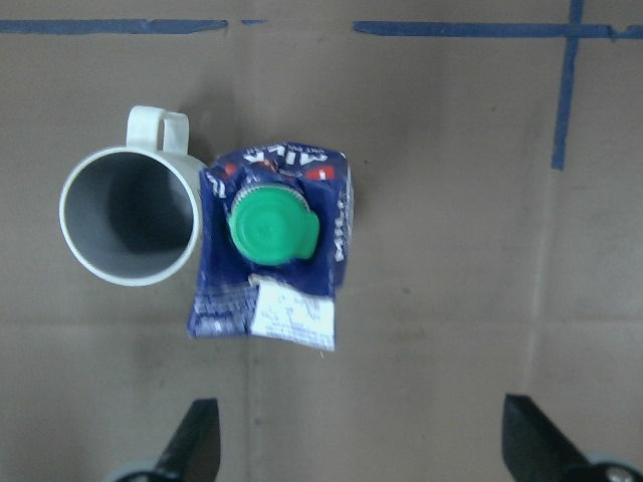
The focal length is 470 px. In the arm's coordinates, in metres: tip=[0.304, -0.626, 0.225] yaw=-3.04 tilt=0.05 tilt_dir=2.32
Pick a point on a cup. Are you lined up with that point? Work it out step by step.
Cup: at (131, 200)
Where the gripper would land: (332, 274)
Offset right in the image ≈ -0.147 m
Offset up in the image ≈ 0.064 m
Image right, in the arm's axes = (cos(yaw), sin(yaw)) = (cos(-3.04), sin(-3.04)) = (-0.995, -0.101)
Image up, in the arm's axes = (-sin(yaw), cos(yaw)) = (0.101, -0.995)
Move = offset right × image right + offset up × image up = -0.147 × (-0.995, -0.101) + 0.064 × (0.101, -0.995) = (0.153, -0.049) m
Target = tip + move = (0.304, -0.626) + (0.153, -0.049) = (0.457, -0.675) m
Distance to move = √(0.153² + (-0.049)²) = 0.161 m
Lined up (within 0.02 m)? 0.161 ≥ 0.02, so no
